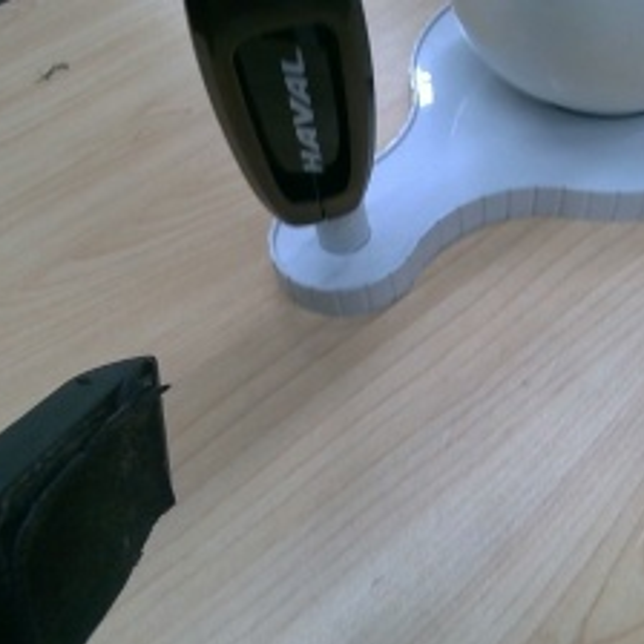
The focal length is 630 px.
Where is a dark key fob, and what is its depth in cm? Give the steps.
Position in the image: (283, 99)
Edge pixels: (217, 113), (372, 113)
Span in pixels = 372 − 217 = 155 px
Real span ≈ 4.0 cm
Depth = focal length × real span / span in pixels = 630 × 4.0 / 155 = 16.3 cm
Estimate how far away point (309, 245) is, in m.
0.233
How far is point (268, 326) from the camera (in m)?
0.234
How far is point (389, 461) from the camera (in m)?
0.200
